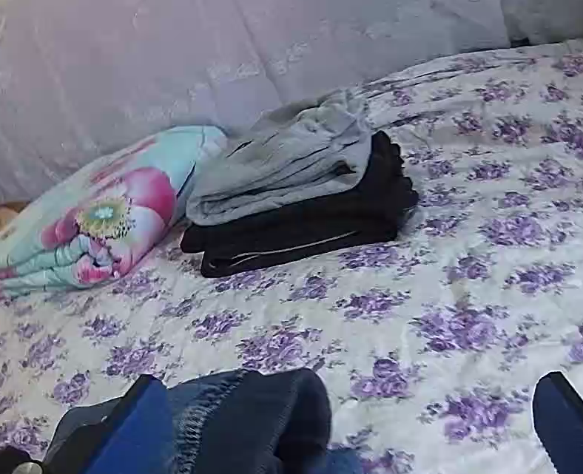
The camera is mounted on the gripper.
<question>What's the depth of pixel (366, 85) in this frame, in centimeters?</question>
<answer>79.1cm.</answer>
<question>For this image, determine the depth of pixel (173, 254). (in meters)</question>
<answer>0.667m.</answer>
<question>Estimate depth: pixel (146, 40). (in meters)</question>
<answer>0.874m.</answer>
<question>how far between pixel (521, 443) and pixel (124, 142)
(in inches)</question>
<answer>38.9in.</answer>
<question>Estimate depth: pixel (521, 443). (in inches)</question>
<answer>8.9in.</answer>
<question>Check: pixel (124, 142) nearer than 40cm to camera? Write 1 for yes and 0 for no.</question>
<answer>0</answer>
